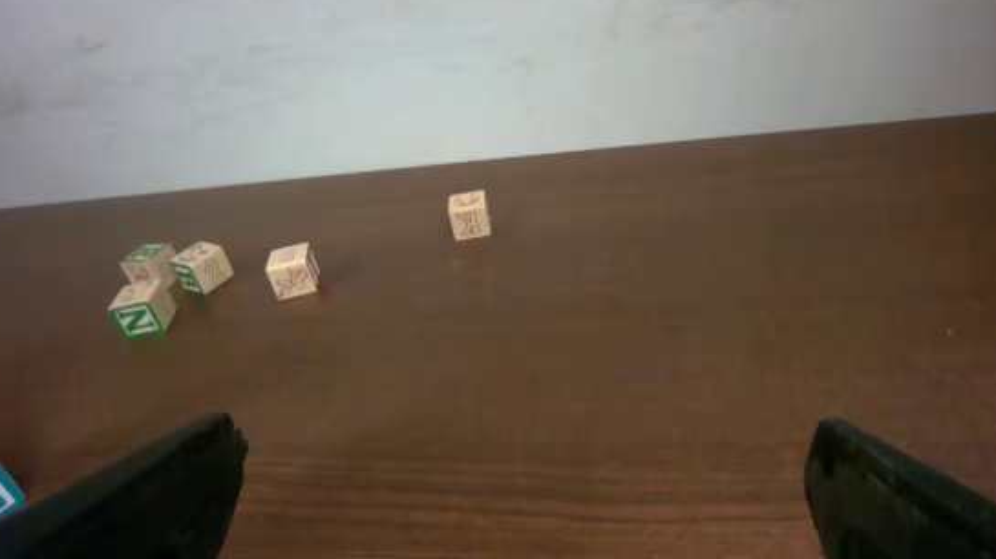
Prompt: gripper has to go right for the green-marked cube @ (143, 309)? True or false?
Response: false

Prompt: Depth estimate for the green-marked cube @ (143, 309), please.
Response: 43.4cm or so.

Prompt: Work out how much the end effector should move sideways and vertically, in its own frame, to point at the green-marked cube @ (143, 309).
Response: Shift 28.1cm left and 16.4cm down.

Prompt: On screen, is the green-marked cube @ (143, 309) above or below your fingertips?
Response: The green-marked cube @ (143, 309) appears above the fingertips in the photo.

